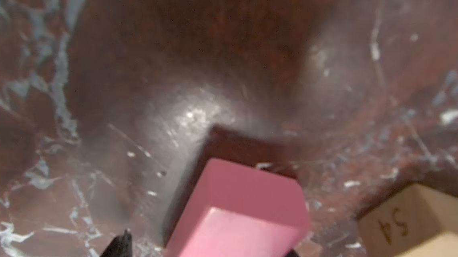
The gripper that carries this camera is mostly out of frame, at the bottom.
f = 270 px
Q: the pink brick at (x=237, y=226) less than 1.7 centimetres from the end effector fingertips
A: No
